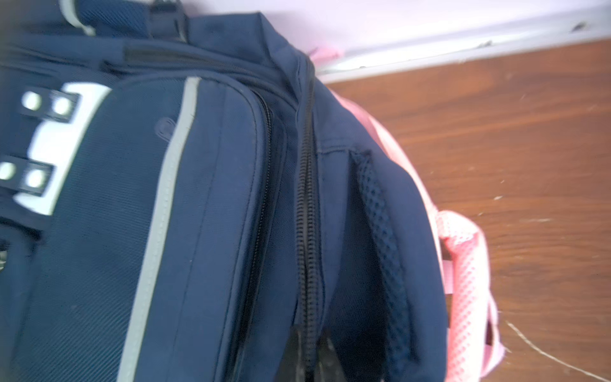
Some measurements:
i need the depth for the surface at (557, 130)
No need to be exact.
Maybe 20 cm.
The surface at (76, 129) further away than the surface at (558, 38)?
no
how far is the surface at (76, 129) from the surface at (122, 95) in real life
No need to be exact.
approx 4 cm
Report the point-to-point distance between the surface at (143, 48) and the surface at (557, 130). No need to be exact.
About 36 cm, straight-line.
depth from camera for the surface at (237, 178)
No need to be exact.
The surface at (237, 178) sits about 12 cm away.
